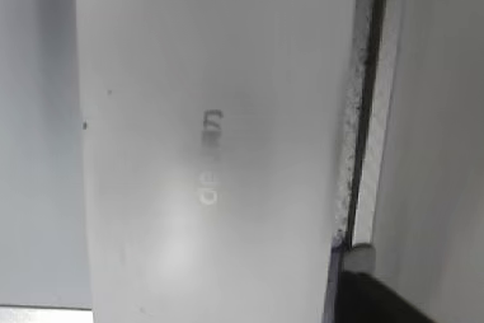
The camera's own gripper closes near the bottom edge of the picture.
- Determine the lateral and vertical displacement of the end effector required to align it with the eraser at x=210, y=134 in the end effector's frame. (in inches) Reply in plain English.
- Shift it 0.7 in right and 0.7 in up.
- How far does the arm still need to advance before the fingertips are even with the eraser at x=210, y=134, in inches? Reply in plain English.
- 2.2 in or so.
